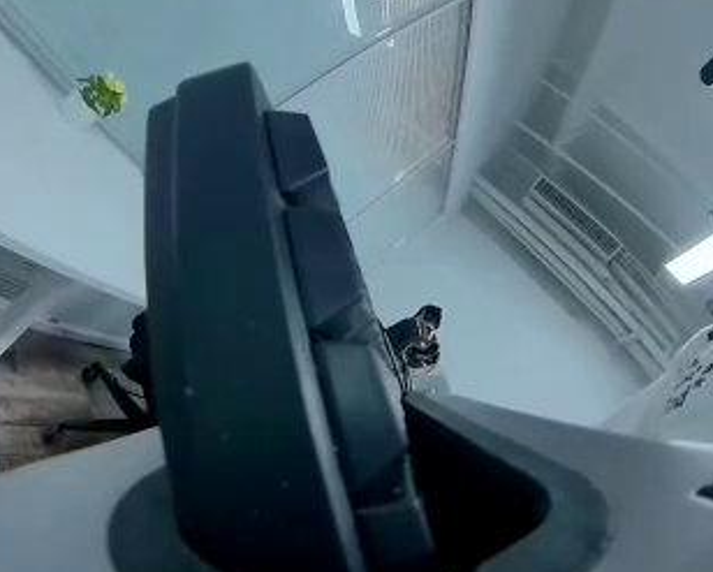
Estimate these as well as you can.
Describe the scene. A large dark, ridged object, likely part of the gripper, fills the middle of a tilted view of a bright, office-like room. Behind it are glass panels, white walls, a ceiling vent and a lit ceiling light. A green plant in a white pot is at the upper left, and part of a black chair base stands on a wood-look floor at the lower left.
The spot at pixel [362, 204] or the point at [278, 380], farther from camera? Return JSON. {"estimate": "spot at pixel [362, 204]"}
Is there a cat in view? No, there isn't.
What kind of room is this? An office-like room with white walls
